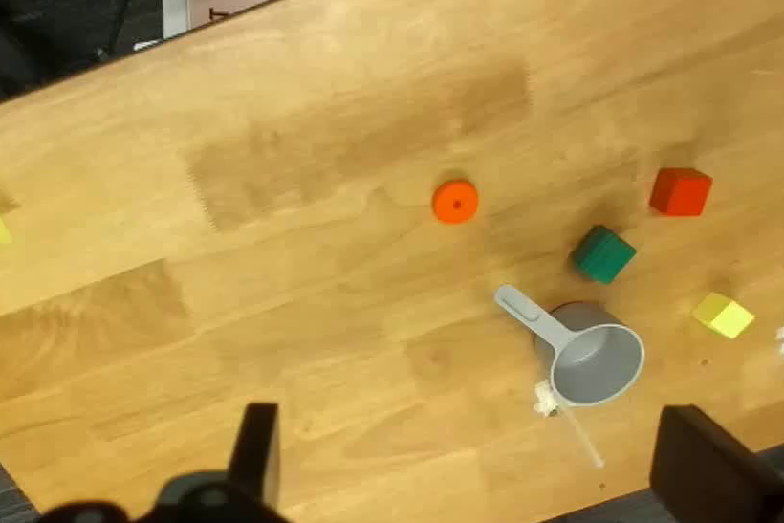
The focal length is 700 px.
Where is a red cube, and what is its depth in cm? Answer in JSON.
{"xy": [681, 191], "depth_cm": 57.6}
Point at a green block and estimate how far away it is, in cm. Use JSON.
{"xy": [603, 254], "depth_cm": 58.9}
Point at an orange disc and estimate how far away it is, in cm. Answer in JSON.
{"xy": [455, 202], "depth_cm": 57.6}
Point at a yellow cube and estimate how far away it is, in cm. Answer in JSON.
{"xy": [723, 315], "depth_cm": 65.1}
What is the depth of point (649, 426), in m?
0.741
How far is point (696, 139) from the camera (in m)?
0.581
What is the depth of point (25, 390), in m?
0.636
